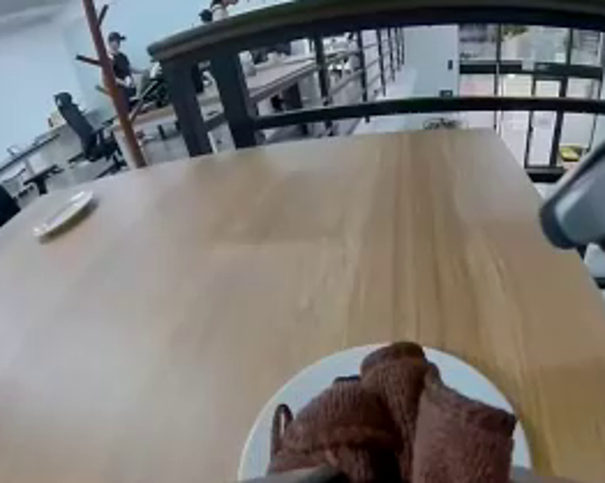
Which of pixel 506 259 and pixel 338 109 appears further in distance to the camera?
pixel 338 109

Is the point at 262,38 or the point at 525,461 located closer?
the point at 525,461

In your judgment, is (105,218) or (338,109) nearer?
(105,218)

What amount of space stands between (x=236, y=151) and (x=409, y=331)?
589mm

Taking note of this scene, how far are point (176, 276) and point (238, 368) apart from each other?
16.8 centimetres

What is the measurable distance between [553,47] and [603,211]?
228.35 inches

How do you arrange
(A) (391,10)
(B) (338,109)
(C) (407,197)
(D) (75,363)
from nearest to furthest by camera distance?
1. (D) (75,363)
2. (C) (407,197)
3. (A) (391,10)
4. (B) (338,109)

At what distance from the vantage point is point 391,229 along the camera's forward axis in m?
0.344

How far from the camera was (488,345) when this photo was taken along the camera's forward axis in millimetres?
198

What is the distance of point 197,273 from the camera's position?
1.220 ft

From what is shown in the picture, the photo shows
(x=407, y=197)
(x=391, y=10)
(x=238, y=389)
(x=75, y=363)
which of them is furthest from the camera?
(x=391, y=10)

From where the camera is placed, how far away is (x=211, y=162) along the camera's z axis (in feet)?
2.293

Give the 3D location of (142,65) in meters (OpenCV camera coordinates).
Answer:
(-2.038, -2.168, 4.219)

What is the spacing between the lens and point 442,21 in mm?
480

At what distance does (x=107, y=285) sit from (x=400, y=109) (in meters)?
0.650

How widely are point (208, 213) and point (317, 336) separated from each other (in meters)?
0.299

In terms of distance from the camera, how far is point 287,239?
382mm

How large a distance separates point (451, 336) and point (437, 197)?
207 mm

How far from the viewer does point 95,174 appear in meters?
3.331

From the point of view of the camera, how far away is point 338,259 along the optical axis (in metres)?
0.324

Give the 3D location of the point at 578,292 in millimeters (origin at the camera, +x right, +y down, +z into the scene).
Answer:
(207, 34, 207)

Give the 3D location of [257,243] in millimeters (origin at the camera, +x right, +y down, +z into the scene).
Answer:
(-49, 2, 390)

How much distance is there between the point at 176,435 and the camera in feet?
0.711
